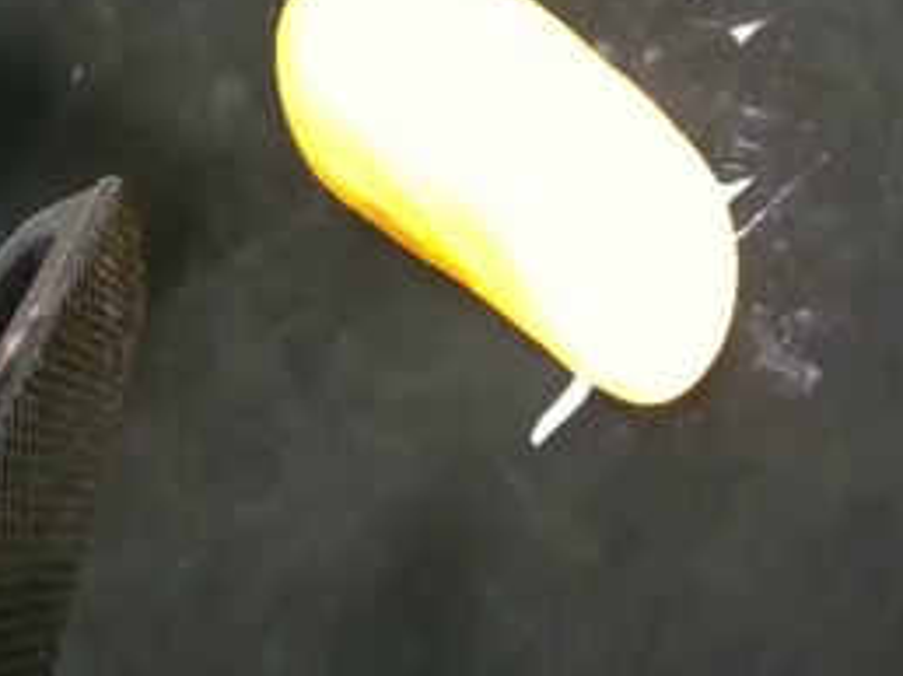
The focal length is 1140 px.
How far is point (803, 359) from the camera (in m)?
0.283
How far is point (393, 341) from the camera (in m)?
0.257
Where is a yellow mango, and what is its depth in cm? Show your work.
Position in the image: (474, 127)
Edges: (438, 264), (593, 52)
Apparent size = √((593 - 438)² + (264 - 52)²) = 263 px
Actual size ≈ 5.5 cm
Depth = focal length · actual size / apparent size = 1140 · 5.5 / 263 = 23.8 cm
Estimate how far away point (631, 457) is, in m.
0.265
